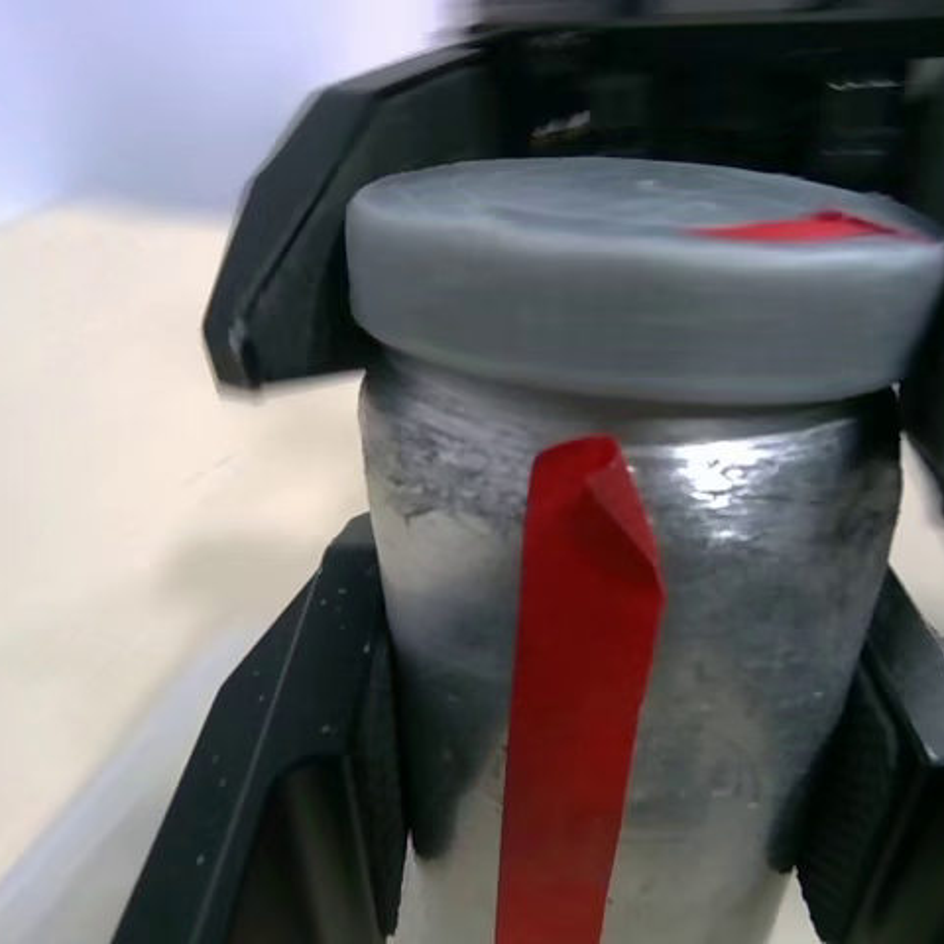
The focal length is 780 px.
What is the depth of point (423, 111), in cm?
8.2
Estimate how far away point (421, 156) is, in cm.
8.1
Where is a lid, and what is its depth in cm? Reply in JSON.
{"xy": [648, 280], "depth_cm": 5.1}
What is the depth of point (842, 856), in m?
0.066
